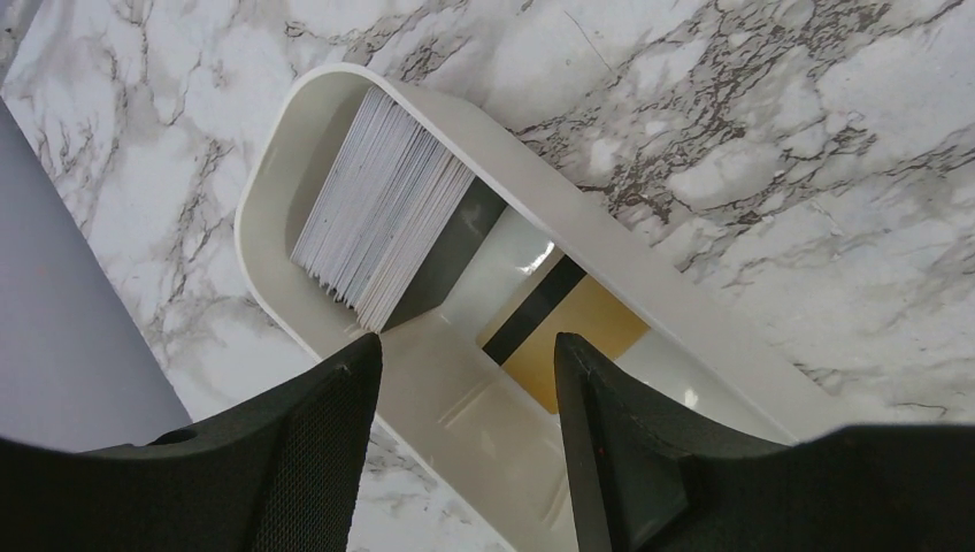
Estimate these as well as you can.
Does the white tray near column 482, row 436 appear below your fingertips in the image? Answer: Yes.
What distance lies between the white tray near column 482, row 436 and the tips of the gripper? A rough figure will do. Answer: Approx. 7 cm.
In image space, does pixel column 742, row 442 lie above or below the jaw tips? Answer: Below.
